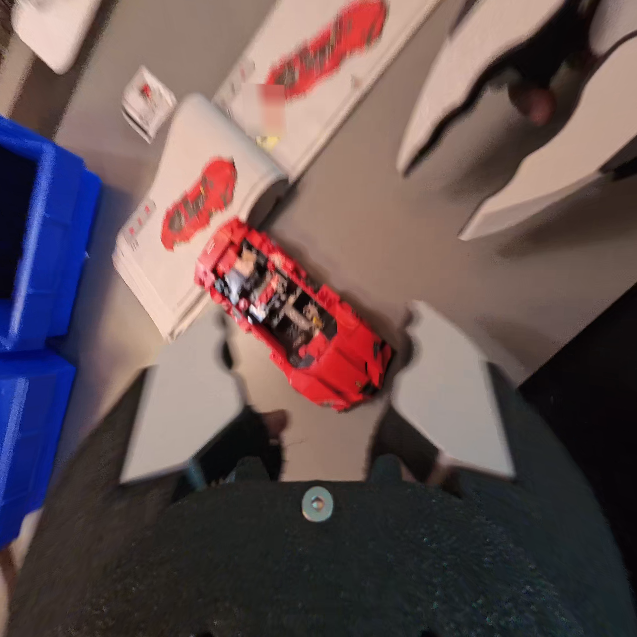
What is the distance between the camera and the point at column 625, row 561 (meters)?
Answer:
0.143
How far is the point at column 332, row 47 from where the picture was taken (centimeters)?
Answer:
21.6
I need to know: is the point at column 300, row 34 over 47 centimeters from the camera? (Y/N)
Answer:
N
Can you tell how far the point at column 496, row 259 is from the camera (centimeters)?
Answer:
17.4
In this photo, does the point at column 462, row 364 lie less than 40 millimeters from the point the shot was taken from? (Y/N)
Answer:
N
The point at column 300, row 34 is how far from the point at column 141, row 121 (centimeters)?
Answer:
19.0
